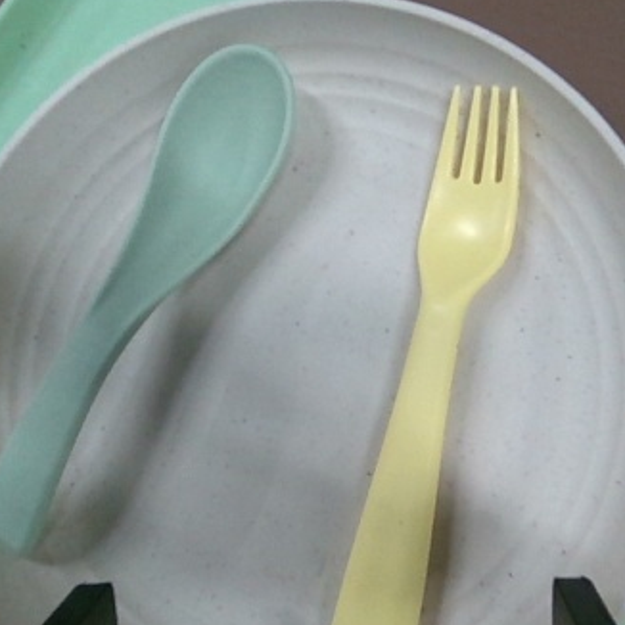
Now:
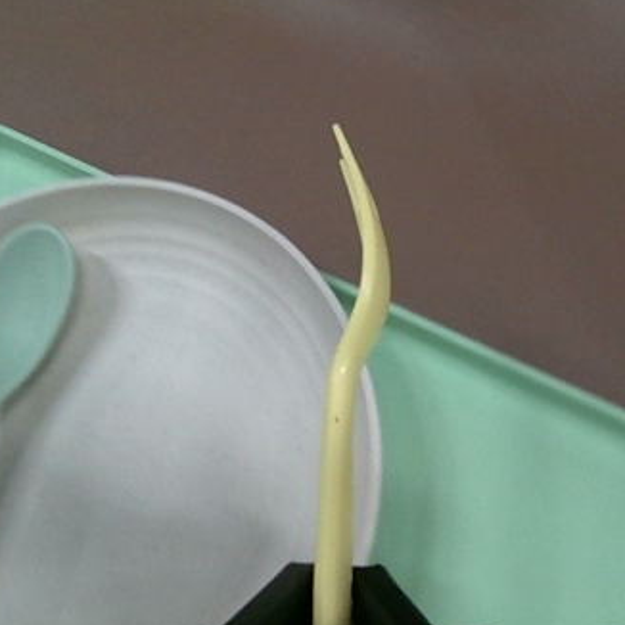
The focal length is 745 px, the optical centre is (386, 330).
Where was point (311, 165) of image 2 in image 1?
[593, 6]
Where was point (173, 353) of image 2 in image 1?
[402, 234]
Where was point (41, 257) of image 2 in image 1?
[247, 90]
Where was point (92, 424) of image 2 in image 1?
[295, 310]
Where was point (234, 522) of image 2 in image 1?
[468, 454]
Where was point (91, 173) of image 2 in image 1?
out of view
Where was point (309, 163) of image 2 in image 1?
[590, 3]
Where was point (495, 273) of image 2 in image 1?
out of view
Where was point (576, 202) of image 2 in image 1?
out of view
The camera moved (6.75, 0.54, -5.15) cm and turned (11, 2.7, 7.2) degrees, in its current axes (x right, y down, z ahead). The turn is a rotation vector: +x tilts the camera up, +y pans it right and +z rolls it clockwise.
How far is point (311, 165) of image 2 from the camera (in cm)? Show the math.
Same point in image 1: (593, 6)
Lens distortion: small
Without the rotation = (593, 6) rotated by (-11, -2.7, -7.2) degrees = (514, 148)
Parallax in x = 514 - 311 = 203 px
Pixels from centre = 514 - 386 = 128 px
Depth = (focal length · move right - pixels from centre · move ahead) / parallax = (745 · 6.75 - 128 · (-5.15)) / 203 = (5028.75 - (-659.2)) / 203 = 5687.95 / 203 = 28.0 cm
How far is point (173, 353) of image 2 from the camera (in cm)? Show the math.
Same point in image 1: (402, 234)
Lens distortion: small
Without the rotation = (402, 234) rotated by (-11, -2.7, -7.2) degrees = (364, 378)
Parallax in x = 364 - 173 = 191 px
Pixels from centre = 364 - 386 = -22 px
Depth = (focal length · move right - pixels from centre · move ahead) / parallax = (745 · 6.75 - (-22) · (-5.15)) / 191 = (5028.75 - 113.3) / 191 = 4915.45 / 191 = 25.7 cm
